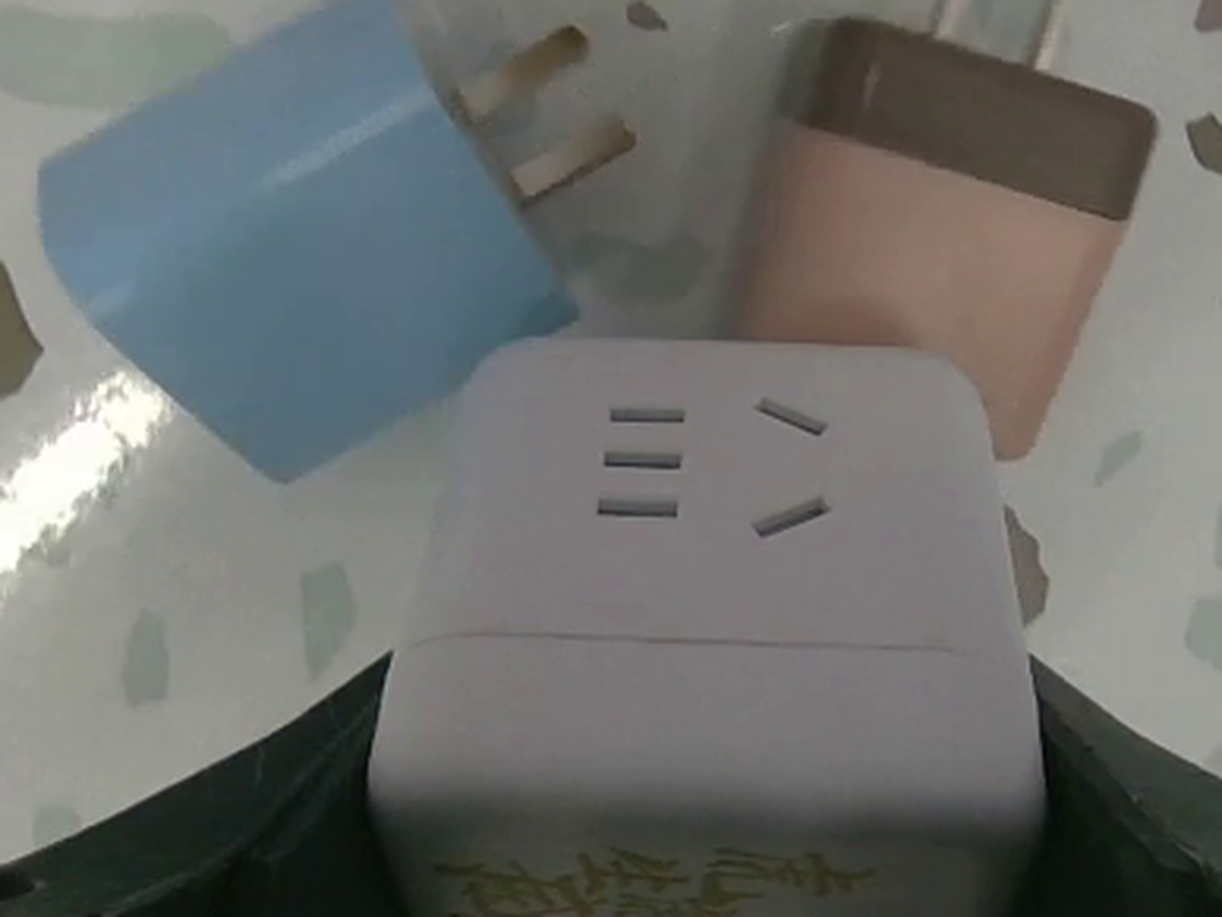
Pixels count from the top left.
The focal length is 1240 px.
Which side of the light blue socket strip is the midpoint between the white cube adapter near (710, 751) and the light blue socket strip, right or left?
[A] right
[B] left
A
To push the light blue socket strip closer to the white cube adapter, which way in the camera image should the gripper shove it, left or right?
[A] right
[B] left
A
If you crop this photo from the top edge downward, is the light blue socket strip the last of the two to be cut away, compared with the white cube adapter?
[A] yes
[B] no
B
